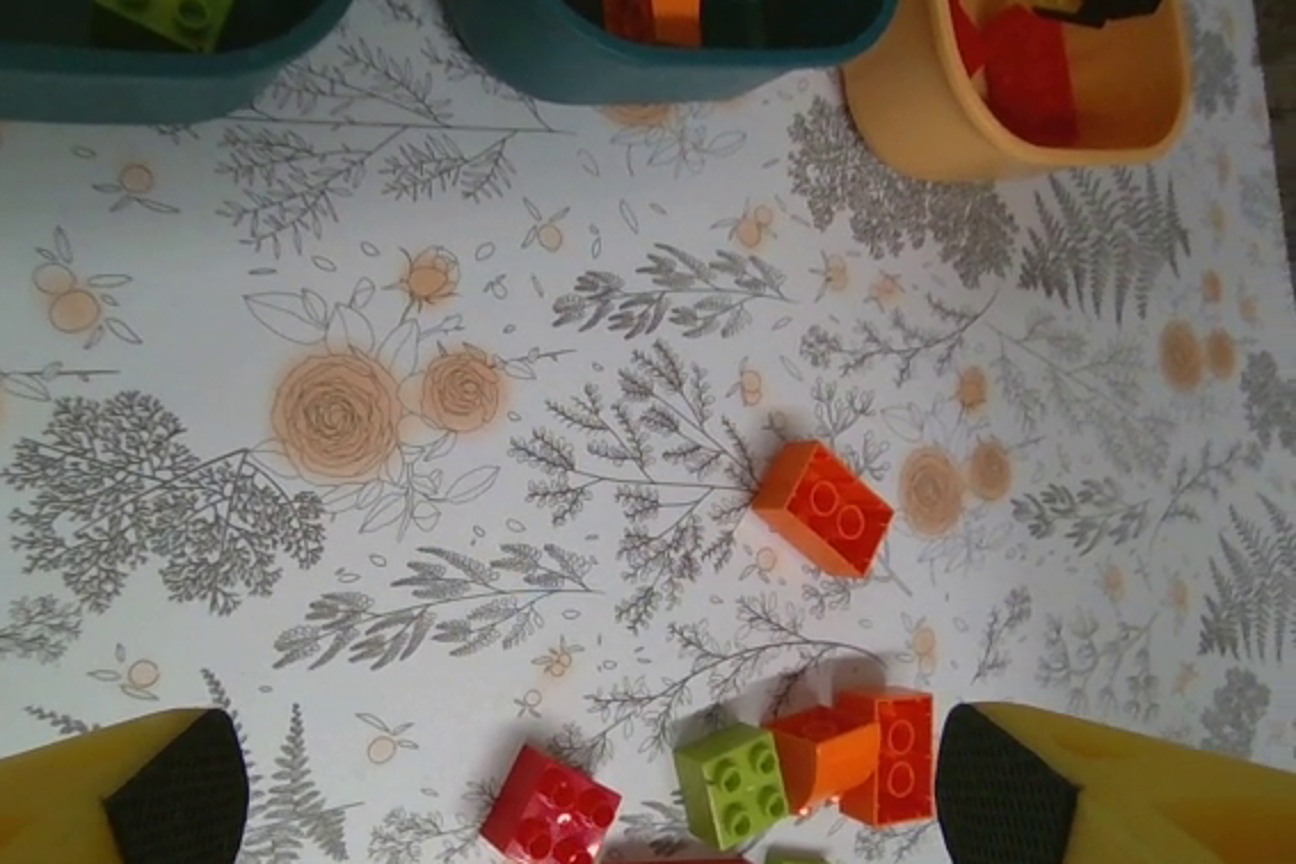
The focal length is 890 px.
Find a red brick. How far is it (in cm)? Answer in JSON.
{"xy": [549, 812], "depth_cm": 27.7}
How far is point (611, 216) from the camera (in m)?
0.327
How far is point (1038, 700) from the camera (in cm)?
41.3
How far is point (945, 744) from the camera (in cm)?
9.2
